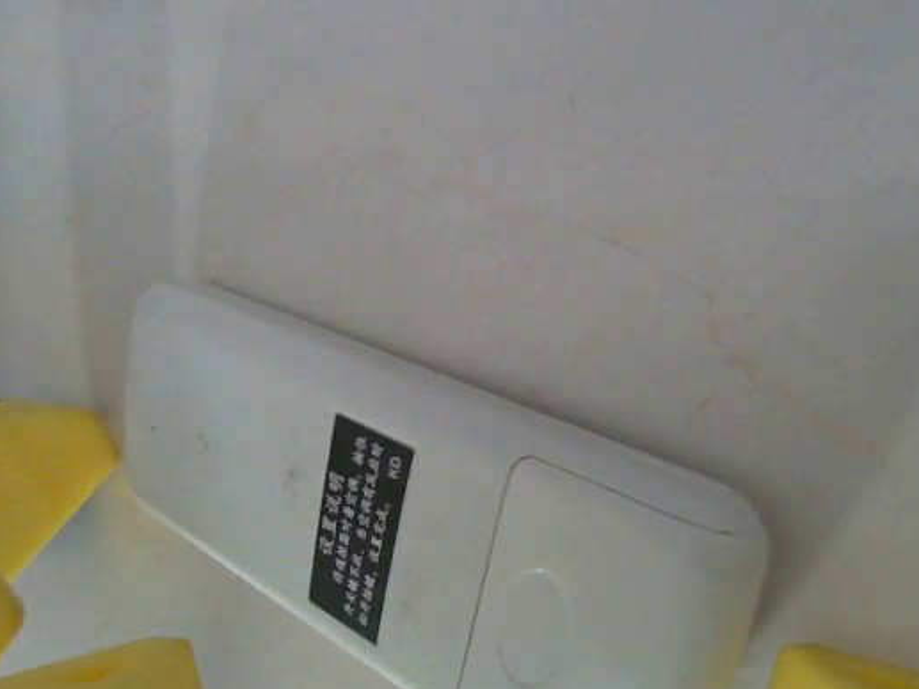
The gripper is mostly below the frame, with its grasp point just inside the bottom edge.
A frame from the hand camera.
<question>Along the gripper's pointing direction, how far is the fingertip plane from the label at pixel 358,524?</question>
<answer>About 2.9 centimeters.</answer>
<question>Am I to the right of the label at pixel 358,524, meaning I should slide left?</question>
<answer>Yes.</answer>
